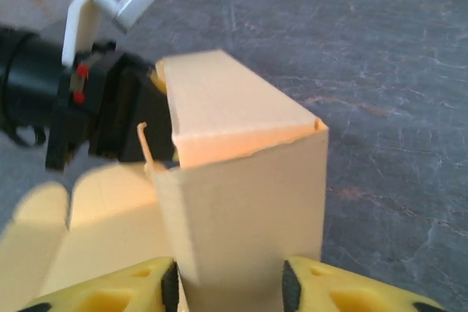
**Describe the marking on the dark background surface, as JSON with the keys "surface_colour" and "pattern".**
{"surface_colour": "dark grey", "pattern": "thin, irregular lighter veins, like marble or cracked stone"}

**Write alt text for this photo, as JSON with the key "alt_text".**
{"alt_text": "A plain tan cardboard box between yellow gripper fingers, with a black mechanical device behind it and a dark grey veined surface in the background"}

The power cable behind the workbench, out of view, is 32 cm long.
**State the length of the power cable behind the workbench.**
32 cm

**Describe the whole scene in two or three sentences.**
A plain tan cardboard box with loosely fitting flaps stands in front of the camera, with yellow gripper fingers reaching in from the bottom edge. Behind it on the left is a blurry black mechanical device with white and red parts, and more tan card with rounded flaps lies at the lower left. The background is a dark grey surface with faint, lighter vein-like lines.

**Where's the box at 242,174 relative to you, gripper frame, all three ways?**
0.3 centimeters right, 3.5 centimeters up and 0.3 centimeters back, relative to the hand.

